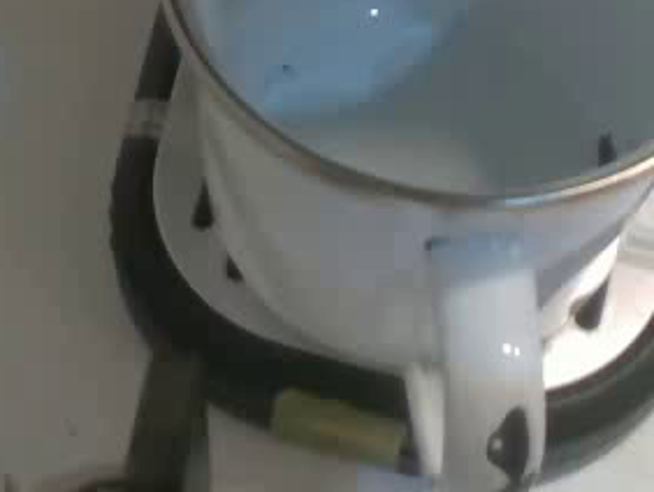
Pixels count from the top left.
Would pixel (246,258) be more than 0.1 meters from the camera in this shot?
Yes.
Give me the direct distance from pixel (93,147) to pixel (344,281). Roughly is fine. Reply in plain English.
Just about 0.09 meters.
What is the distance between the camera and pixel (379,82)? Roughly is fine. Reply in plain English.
Looks like 0.27 meters.
